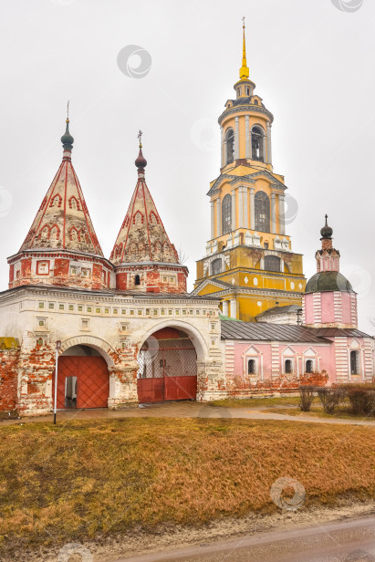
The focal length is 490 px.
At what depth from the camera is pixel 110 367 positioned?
19647 millimetres

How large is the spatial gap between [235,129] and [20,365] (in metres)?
39.2

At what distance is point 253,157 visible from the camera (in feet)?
166

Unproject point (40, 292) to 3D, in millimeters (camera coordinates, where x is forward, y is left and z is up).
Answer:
(18020, 5370, -419)

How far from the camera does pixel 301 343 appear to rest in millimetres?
26840

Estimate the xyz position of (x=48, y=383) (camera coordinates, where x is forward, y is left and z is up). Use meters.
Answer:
(17.53, 4.95, -3.67)

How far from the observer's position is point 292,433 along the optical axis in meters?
12.3

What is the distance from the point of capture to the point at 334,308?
29825mm

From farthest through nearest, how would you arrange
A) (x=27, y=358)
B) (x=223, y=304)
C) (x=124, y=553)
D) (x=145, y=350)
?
(x=223, y=304)
(x=145, y=350)
(x=27, y=358)
(x=124, y=553)

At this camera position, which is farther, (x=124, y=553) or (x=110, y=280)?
(x=110, y=280)

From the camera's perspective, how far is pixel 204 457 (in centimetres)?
1030

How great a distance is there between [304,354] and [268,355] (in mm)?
2814

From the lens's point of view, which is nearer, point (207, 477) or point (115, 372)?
point (207, 477)

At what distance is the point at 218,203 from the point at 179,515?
144ft

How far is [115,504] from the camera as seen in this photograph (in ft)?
27.2

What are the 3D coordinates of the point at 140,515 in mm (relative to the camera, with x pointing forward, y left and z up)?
(8043, 768, -3865)

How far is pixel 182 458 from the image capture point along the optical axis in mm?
10186

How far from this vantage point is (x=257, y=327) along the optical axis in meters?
26.9

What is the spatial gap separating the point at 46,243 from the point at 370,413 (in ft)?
46.8

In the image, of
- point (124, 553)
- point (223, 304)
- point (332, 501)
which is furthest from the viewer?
point (223, 304)

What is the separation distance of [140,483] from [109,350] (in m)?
10.8

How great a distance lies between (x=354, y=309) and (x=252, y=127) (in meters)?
26.8

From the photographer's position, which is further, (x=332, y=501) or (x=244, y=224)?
(x=244, y=224)
